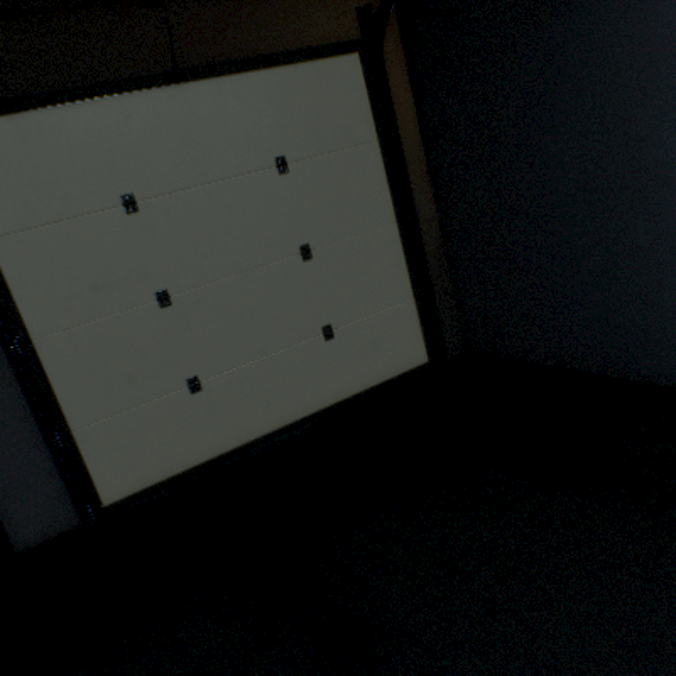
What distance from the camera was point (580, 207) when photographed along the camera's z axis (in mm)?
2810

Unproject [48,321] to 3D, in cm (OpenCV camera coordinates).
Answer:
(-148, -8, 268)

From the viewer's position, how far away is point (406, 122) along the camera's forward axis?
358 cm

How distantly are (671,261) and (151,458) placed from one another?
2780mm

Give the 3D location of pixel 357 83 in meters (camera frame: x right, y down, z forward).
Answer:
(0.11, -1.54, 3.37)

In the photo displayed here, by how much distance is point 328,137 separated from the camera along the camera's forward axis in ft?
10.9

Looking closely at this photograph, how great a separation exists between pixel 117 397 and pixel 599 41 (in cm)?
286

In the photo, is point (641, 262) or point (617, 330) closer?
point (641, 262)

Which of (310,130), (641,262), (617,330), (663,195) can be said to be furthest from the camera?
(310,130)

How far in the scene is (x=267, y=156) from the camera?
10.3 ft

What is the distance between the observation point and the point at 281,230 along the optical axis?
322cm

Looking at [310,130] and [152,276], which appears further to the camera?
[310,130]

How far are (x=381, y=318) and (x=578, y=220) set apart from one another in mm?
1297

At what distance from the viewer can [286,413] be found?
3348 mm

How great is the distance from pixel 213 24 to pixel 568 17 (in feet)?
5.81

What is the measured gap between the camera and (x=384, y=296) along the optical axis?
360 centimetres

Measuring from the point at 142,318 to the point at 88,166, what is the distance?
806mm

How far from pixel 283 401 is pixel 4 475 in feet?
5.10

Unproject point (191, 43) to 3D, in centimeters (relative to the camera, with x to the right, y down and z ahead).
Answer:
(-79, -156, 291)

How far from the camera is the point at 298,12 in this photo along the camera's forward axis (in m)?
3.18

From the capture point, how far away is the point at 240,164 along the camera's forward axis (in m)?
3.07

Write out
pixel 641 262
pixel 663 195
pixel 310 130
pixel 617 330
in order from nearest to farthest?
pixel 663 195 < pixel 641 262 < pixel 617 330 < pixel 310 130
